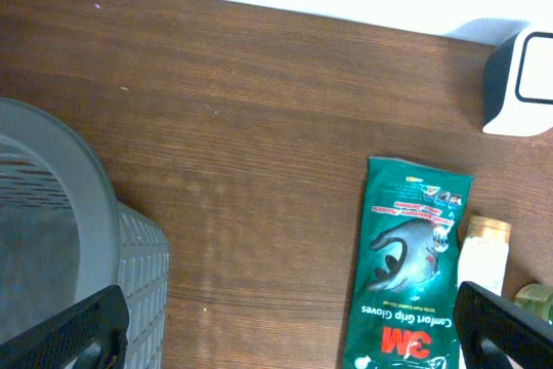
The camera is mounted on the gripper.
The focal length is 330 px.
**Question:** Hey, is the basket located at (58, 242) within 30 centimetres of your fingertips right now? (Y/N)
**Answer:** N

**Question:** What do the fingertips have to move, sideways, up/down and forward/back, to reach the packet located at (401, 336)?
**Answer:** Right: 13.3 centimetres, down: 27.1 centimetres and forward: 21.1 centimetres

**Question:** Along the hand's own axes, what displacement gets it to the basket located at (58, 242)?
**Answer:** Left: 28.2 centimetres, down: 16.4 centimetres and forward: 25.4 centimetres

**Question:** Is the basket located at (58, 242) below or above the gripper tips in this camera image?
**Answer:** Above

